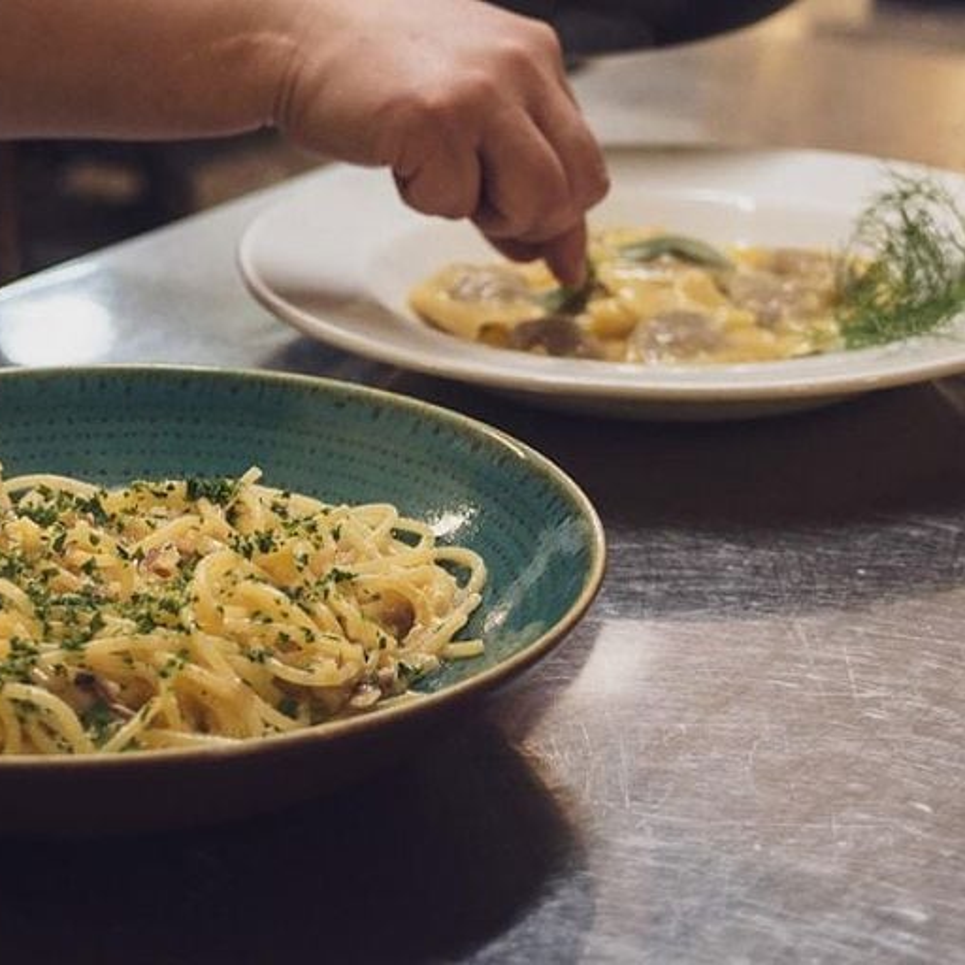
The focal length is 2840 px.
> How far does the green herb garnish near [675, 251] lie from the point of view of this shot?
roughly 962 mm
